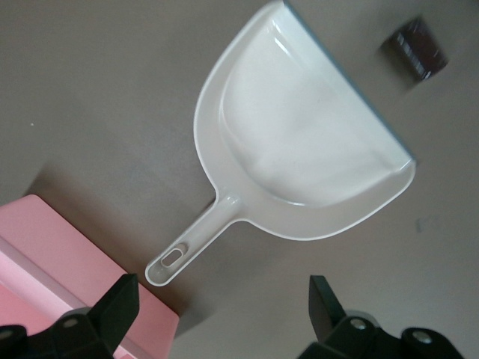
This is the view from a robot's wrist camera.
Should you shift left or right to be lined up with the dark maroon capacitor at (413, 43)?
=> right
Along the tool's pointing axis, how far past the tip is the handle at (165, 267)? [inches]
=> 6.3
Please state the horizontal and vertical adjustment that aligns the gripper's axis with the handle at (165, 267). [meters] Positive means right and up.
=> -0.076, -0.048
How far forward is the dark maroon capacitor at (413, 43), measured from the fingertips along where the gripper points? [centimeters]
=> 12.1
